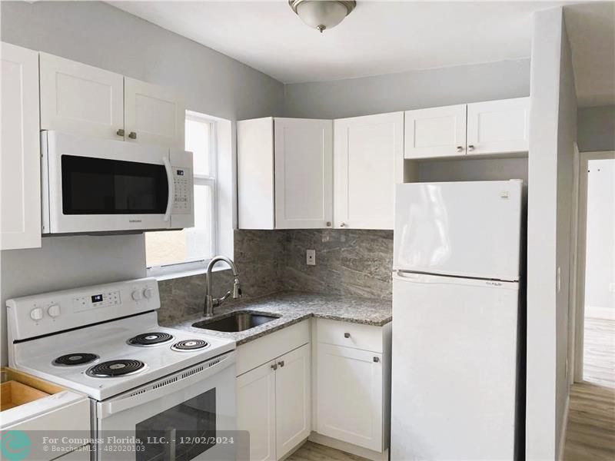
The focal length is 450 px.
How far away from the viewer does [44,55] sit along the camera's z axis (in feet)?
5.51

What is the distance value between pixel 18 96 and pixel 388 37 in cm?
188

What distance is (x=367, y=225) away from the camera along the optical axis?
3008mm

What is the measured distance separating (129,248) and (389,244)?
1.75 m

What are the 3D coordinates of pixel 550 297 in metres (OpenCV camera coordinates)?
(1.13, 0.31, 2.10)

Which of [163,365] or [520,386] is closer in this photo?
[163,365]

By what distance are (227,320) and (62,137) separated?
149 cm

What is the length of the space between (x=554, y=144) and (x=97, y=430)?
220 centimetres

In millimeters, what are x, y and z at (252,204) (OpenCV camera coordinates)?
(-374, -175, 3068)

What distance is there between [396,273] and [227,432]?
118 cm

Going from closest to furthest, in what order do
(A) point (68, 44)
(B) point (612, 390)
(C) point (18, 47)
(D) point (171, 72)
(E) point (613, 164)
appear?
(C) point (18, 47), (A) point (68, 44), (D) point (171, 72), (B) point (612, 390), (E) point (613, 164)

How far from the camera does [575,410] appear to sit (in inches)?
139

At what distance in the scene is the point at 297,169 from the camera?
3.07 m

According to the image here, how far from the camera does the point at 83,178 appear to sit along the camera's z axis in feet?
5.78

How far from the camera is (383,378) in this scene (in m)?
2.61

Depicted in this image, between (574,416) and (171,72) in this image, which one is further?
(574,416)

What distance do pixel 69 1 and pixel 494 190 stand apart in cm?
217

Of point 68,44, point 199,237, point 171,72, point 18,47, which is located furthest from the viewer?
point 199,237

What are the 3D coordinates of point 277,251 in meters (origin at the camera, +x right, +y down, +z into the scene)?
(-0.24, 0.17, 3.54)

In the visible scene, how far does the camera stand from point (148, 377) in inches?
66.9

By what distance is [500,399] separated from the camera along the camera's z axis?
7.27 ft

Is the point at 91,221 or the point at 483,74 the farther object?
the point at 483,74

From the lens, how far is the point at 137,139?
6.73 feet
